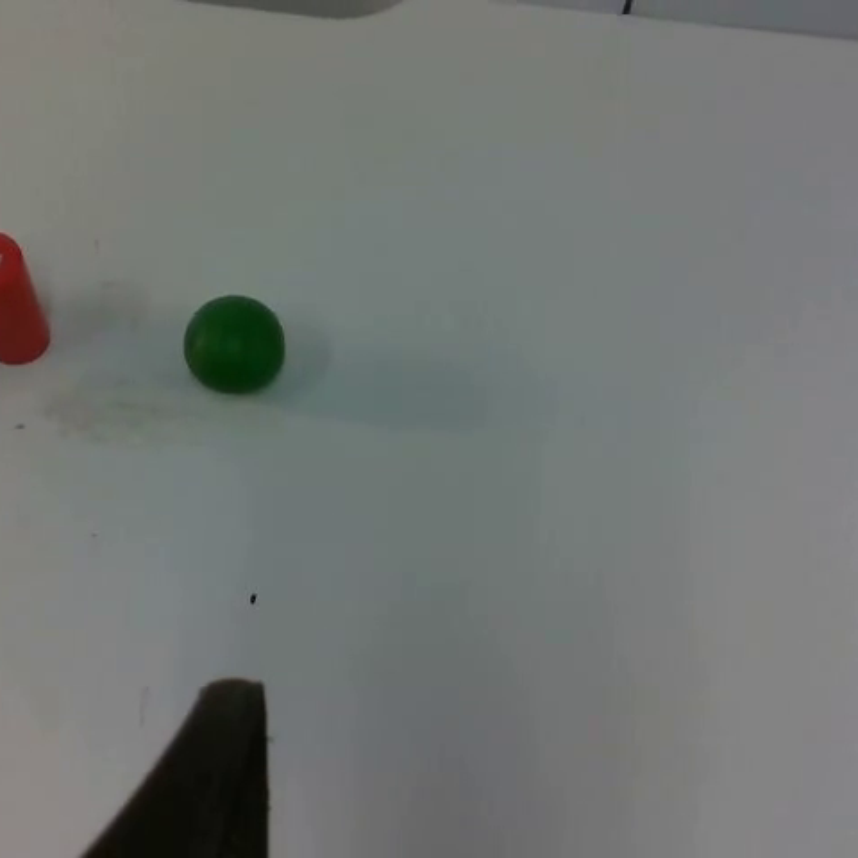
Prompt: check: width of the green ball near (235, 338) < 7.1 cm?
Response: yes

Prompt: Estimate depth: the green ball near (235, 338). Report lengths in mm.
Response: roughly 459 mm

